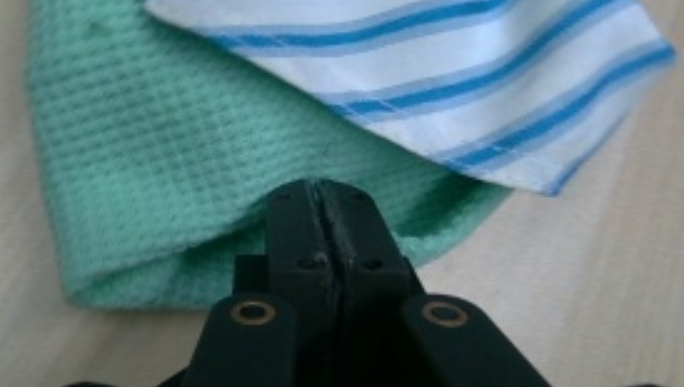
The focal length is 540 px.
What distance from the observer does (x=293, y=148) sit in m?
0.092

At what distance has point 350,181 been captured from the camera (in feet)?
0.322

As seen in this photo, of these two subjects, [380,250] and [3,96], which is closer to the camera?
[380,250]

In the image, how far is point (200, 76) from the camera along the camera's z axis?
10.2cm

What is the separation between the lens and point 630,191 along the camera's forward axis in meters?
0.143

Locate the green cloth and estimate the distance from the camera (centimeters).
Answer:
(175, 128), 10.1 centimeters

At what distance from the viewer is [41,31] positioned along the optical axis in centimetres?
9.8

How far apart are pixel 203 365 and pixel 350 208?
1.52 inches

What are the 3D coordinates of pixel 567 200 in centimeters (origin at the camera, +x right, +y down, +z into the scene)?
(5.3, 0.2, 13.7)

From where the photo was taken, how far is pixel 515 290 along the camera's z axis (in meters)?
0.127

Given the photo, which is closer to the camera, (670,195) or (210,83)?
(210,83)

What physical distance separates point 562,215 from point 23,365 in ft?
0.398

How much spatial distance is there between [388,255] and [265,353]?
2.5cm

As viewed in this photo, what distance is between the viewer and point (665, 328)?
13.5cm

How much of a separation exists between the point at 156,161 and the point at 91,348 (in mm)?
38

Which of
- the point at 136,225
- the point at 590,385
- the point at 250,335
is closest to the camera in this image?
the point at 250,335

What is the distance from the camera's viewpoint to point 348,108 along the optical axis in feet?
0.348

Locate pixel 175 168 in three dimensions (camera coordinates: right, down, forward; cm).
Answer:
(-3.2, -0.5, 10.2)
